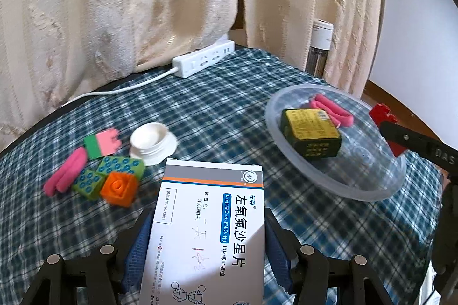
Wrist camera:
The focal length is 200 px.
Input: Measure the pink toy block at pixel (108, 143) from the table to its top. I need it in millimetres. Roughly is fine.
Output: 37
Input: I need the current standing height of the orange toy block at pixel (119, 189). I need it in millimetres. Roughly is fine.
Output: 22
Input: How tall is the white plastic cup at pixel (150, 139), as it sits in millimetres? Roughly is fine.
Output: 21
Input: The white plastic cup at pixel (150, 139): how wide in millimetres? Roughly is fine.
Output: 49
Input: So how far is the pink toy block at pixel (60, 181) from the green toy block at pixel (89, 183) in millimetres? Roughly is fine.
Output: 41
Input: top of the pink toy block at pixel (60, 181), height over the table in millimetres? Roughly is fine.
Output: 30
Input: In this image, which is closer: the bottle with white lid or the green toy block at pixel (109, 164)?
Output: green toy block
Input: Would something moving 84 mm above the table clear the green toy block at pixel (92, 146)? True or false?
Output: True
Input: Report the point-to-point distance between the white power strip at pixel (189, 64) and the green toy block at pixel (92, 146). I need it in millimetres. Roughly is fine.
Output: 263
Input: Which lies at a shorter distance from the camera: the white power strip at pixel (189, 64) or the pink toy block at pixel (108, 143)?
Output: pink toy block
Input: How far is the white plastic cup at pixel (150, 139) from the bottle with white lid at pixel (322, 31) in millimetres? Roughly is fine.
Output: 622
